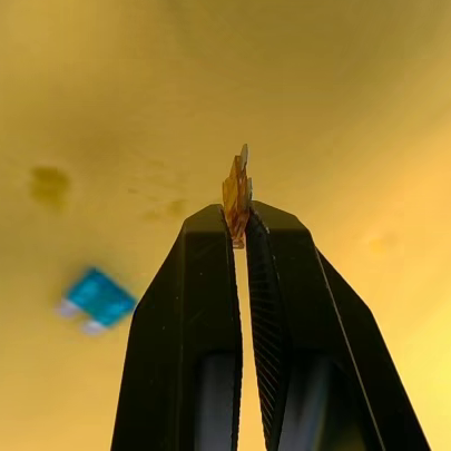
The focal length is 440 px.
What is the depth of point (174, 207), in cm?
11.5
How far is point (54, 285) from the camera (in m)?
0.116
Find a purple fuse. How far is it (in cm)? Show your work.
Pixel: (95, 295)
Edge pixels: (73, 286), (118, 320)
Apparent size = √((118 − 73)² + (320 − 286)²) = 56 px
Actual size ≈ 1.6 cm
Depth = focal length × actual size / apparent size = 440 × 1.6 / 56 = 12.6 cm
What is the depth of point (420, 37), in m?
0.111
